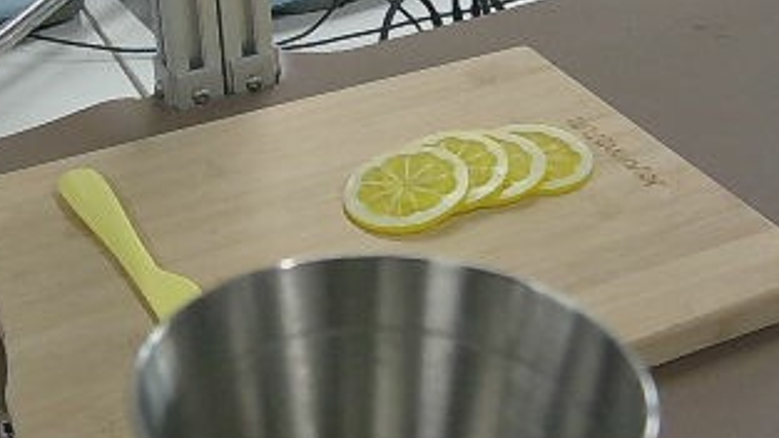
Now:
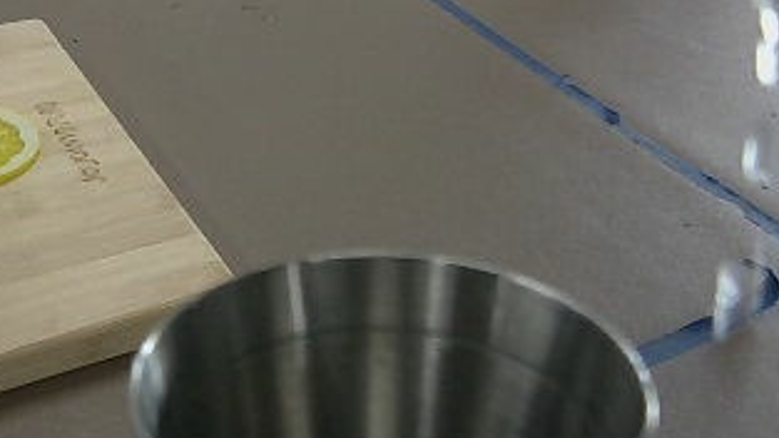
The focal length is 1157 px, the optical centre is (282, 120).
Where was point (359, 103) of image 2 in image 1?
out of view
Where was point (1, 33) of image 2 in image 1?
[498, 60]
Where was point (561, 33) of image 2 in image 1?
out of view
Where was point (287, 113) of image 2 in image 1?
out of view
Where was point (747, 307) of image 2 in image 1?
out of view
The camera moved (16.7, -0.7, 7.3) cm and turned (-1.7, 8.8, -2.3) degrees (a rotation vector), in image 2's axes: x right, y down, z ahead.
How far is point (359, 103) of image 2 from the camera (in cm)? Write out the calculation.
Match in image 1: out of view, so can't triangulate
Depth ≈ 58.2 cm
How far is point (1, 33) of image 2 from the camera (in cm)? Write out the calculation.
Match in image 1: (498, 60)
Lens distortion: small
With the camera's turn undone = (498, 60) rotated by (1.7, -8.8, 2.3) degrees = (321, 32)
Shift in x = 321 − 1 = 320 px
Pixels from centre = 321 − 282 = 39 px
Depth = (focal length × move right − pixels from centre × move ahead) ÷ shift = (1157 × 16.7 − 39 × 7.3) ÷ 320 = (19321.9 − 284.7) ÷ 320 = 19037.2 ÷ 320 = 59.5 cm
